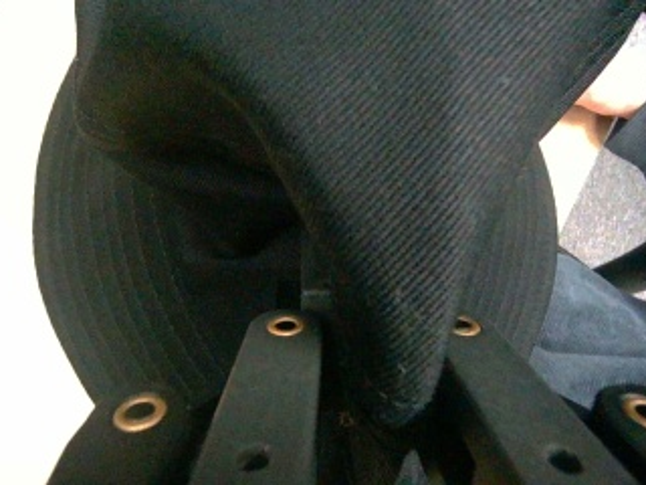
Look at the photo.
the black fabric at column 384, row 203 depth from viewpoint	6cm.
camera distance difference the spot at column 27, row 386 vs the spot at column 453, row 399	28cm.
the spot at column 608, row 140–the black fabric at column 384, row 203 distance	56cm.
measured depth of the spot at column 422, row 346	7cm.
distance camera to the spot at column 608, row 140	51cm.
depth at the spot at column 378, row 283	6cm.
